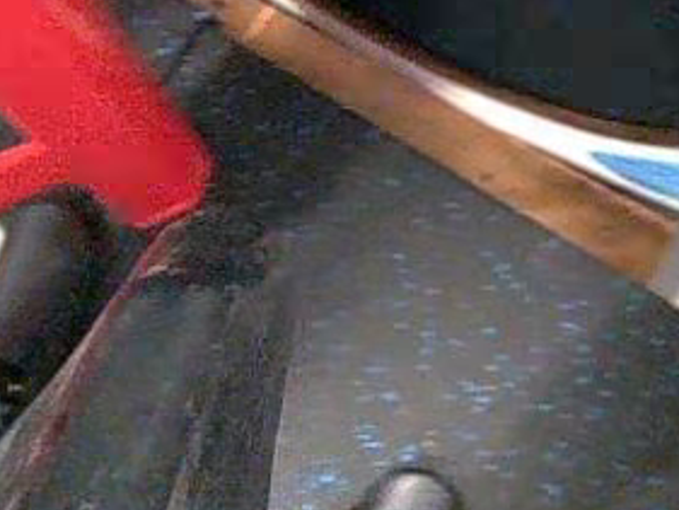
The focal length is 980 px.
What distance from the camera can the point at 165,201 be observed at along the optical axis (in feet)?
2.12

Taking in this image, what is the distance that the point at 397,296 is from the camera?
656mm

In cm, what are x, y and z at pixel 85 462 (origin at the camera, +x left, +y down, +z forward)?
(1.6, 1.3, 6.2)

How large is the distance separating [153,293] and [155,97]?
0.52m

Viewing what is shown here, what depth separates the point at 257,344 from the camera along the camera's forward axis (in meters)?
0.08

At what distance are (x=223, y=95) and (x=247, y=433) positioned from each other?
0.63 m

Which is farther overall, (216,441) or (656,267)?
(656,267)

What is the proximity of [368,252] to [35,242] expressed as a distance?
0.22 m

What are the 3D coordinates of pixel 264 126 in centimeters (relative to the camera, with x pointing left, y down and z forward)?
(5.2, -8.9, 68.2)

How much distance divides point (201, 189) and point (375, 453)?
8.25 inches

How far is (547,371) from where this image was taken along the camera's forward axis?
2.109 feet

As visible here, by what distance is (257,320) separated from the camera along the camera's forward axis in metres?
0.08

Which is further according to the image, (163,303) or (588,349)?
(588,349)

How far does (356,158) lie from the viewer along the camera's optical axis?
67.1cm

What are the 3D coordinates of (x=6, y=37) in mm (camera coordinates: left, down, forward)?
(153, -100, 450)

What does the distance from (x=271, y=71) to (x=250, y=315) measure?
626 millimetres

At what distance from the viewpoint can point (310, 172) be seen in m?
0.67

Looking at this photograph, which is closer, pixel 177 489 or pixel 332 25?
pixel 177 489

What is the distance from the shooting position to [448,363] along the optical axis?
649mm

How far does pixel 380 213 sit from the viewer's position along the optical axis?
0.66m

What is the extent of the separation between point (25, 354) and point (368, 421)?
0.22m
